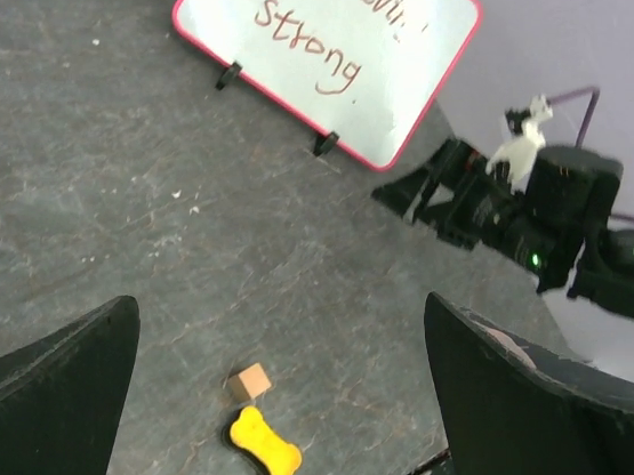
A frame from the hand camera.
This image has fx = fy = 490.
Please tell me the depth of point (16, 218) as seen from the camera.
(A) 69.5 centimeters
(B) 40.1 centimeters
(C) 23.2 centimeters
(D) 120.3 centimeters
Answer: (B)
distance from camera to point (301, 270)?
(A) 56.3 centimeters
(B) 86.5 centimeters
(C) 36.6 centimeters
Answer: (A)
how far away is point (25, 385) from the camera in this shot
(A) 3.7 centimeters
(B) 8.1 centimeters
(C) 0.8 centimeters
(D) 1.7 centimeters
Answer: (B)
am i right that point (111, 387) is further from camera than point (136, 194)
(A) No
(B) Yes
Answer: (A)
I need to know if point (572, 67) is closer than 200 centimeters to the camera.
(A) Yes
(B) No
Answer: (A)
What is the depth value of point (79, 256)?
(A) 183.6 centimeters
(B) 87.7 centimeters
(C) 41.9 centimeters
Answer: (C)
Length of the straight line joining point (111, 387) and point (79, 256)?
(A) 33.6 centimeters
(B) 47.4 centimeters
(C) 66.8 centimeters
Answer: (A)
